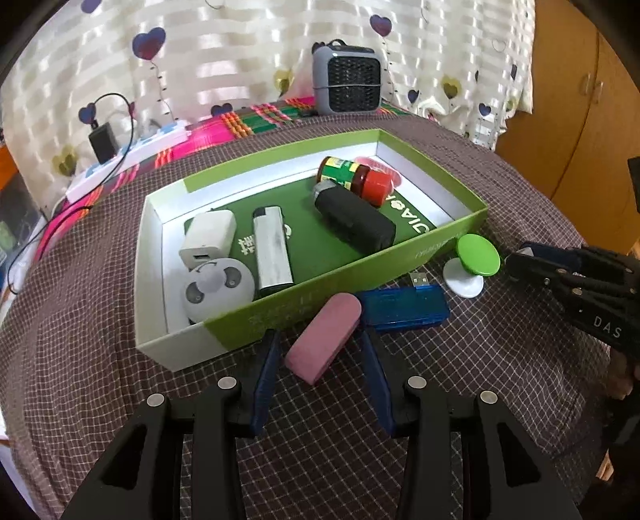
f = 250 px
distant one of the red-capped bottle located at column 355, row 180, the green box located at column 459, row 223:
the red-capped bottle
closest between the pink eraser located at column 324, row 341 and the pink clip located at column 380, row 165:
the pink eraser
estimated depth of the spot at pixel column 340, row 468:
9.0 centimeters
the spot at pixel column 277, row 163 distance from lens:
20.9 centimeters
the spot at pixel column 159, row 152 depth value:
30.8 centimeters
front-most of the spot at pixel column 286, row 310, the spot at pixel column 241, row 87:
the spot at pixel column 286, row 310
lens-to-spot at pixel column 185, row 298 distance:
12.4 centimeters
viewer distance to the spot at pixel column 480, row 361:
12.0 centimeters
